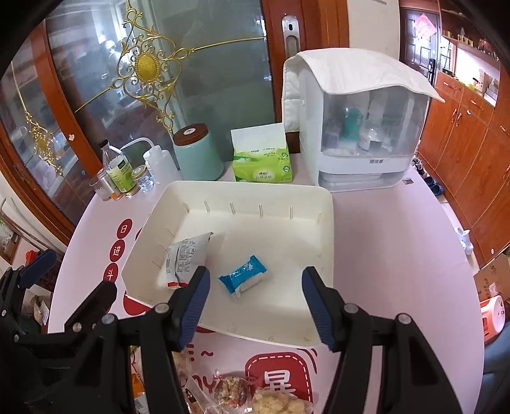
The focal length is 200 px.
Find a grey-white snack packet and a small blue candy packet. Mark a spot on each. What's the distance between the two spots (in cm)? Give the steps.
Grey-white snack packet: pixel (183, 258), depth ≈ 30.2 cm
Small blue candy packet: pixel (243, 275), depth ≈ 30.0 cm
Gap across the image ≈ 10.3 cm
Depth gap = 30.2 − 30.0 = 0.2 cm
Straight-line distance = √(gap across the image² + depth gap²) = √(10.3² + 0.2²) = 10.3 cm
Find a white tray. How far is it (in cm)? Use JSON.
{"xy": [242, 190], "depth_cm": 35.0}
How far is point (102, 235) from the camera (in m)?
0.43
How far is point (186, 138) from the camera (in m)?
0.39
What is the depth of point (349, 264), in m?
0.31
